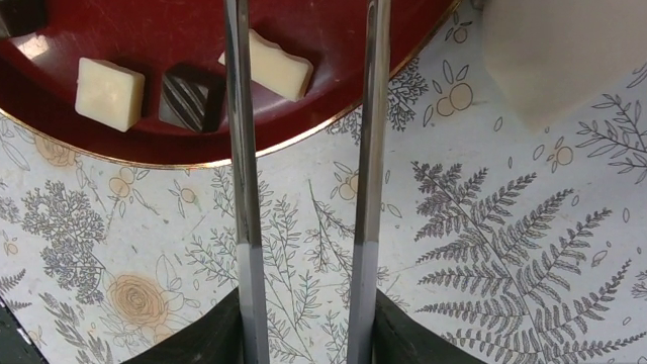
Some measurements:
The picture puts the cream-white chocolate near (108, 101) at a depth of 20.1 cm.
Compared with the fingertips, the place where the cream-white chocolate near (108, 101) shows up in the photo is higher.
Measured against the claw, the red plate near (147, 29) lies left.
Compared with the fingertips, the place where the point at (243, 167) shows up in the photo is higher.
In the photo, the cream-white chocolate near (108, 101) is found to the left of the gripper.
